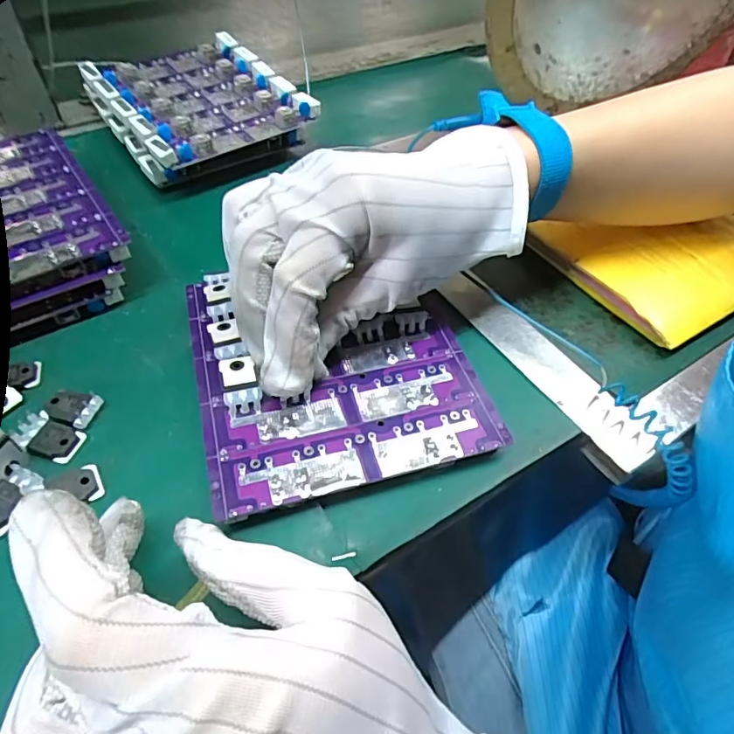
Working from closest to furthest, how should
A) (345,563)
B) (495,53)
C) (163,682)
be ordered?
(163,682) → (345,563) → (495,53)

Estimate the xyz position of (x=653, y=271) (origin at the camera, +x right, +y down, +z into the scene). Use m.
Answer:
(0.174, -0.058, 0.301)

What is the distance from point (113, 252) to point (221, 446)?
128mm

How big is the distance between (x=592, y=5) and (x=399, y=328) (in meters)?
0.40

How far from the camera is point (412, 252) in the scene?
20.9 centimetres

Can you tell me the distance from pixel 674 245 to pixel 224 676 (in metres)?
0.33

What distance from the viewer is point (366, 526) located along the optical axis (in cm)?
20.1

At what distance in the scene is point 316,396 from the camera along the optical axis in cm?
22.7

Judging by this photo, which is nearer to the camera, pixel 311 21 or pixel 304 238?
pixel 304 238

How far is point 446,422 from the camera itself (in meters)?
0.22

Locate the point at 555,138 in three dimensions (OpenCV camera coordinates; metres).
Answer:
(0.088, -0.107, 0.232)

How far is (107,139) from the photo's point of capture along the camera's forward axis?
0.38 m

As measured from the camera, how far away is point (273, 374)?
0.21 meters

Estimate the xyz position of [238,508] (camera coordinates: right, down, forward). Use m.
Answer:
(-0.049, 0.054, 0.189)

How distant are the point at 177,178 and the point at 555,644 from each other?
38.9 cm

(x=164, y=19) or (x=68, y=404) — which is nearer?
(x=68, y=404)

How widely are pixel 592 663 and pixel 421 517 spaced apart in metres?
0.18

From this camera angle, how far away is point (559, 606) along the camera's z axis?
0.32 meters

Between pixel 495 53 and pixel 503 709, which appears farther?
pixel 495 53

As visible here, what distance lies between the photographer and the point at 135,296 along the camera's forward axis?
280 mm

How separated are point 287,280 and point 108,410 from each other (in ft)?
0.36

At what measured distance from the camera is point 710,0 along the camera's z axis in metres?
0.39

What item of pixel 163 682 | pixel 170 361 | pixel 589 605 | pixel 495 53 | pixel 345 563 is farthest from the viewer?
pixel 495 53
